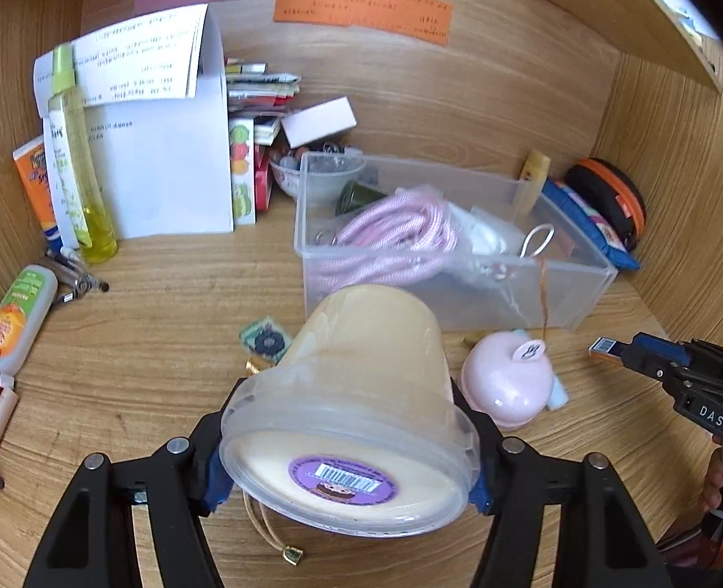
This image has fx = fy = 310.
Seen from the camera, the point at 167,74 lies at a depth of 142mm.
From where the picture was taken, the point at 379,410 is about 56mm away.
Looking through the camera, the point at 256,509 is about 122mm away.
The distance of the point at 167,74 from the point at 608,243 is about 478mm.
